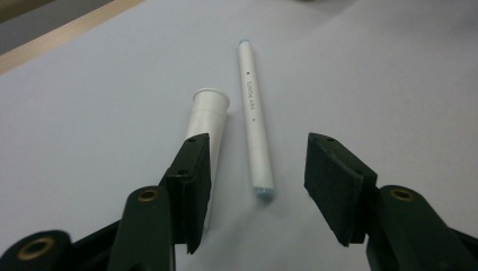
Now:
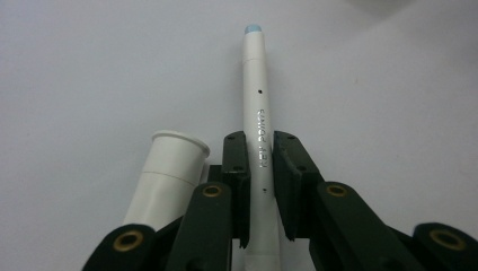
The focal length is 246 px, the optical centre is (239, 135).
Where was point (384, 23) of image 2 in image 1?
[340, 17]
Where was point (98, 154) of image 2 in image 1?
[157, 120]
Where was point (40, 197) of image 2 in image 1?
[125, 148]
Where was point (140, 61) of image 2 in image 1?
[173, 64]
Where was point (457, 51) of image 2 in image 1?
[391, 27]
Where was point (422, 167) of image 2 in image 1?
[371, 97]
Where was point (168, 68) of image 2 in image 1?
[193, 66]
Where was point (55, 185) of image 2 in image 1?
[133, 140]
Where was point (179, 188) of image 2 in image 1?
[216, 118]
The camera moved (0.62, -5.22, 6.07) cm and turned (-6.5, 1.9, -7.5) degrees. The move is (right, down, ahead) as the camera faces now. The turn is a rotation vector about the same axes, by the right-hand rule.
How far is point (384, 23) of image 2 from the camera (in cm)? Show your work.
Match in image 1: (340, 17)
Lens distortion: small
Without the rotation = (340, 17) rotated by (6.5, -1.9, 7.5) degrees = (353, -3)
Shift in x = 353 - 384 = -31 px
Pixels from centre = 353 - 239 = 114 px
Depth = (focal length · move right - pixels from centre · move ahead) / shift = (246 · 0.62 - 114 · 6.07) / (-31) = (152.52 - 691.98) / (-31) = -539.46 / (-31) = 17.4 cm
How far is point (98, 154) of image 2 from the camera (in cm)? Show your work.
Match in image 1: (157, 120)
Lens distortion: small
Without the rotation = (157, 120) rotated by (6.5, -1.9, 7.5) degrees = (151, 80)
Shift in y = 80 - 154 = -74 px
Pixels from centre = 80 - 135 = -55 px
Depth = (focal length · move down - pixels from centre · move ahead) / shift = (246 · (-5.22) - (-55) · 6.07) / (-74) = (-1284.12 - (-333.85)) / (-74) = -950.27 / (-74) = 12.8 cm
